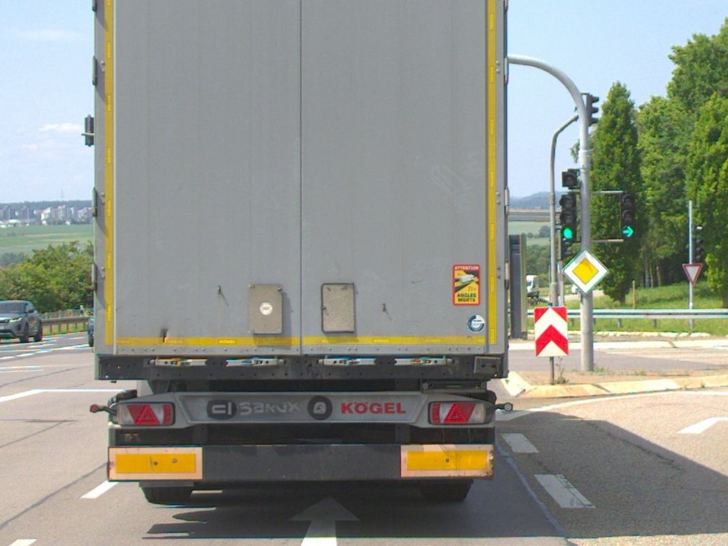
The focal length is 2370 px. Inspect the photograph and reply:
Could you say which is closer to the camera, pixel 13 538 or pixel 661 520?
pixel 13 538

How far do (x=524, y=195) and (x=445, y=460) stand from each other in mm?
1673

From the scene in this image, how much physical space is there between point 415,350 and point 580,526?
89.6 inches

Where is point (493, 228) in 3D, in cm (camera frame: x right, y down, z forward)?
(77, -27, 1418)

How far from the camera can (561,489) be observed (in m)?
18.8

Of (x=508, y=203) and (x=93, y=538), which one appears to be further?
(x=93, y=538)

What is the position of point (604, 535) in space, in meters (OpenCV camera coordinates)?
(1.54, 1.67, 15.15)

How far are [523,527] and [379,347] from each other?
2.10 metres

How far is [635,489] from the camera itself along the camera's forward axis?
18.8 metres

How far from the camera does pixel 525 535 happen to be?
14.9m

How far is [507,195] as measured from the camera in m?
13.8

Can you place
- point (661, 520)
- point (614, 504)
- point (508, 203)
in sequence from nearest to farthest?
1. point (508, 203)
2. point (661, 520)
3. point (614, 504)

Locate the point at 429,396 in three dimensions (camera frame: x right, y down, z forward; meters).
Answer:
(0.40, 0.74, 14.39)

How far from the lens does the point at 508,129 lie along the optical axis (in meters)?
13.8

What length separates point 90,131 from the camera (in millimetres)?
13971

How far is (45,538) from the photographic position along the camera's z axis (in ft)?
49.1

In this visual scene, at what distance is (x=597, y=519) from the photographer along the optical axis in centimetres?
1632

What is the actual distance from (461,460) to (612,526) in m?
1.83

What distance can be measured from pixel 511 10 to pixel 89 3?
2.52 metres

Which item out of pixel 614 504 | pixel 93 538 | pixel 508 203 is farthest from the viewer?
pixel 614 504

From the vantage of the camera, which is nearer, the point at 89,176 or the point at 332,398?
the point at 89,176

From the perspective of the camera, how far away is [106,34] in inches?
559

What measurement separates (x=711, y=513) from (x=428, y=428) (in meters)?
3.37
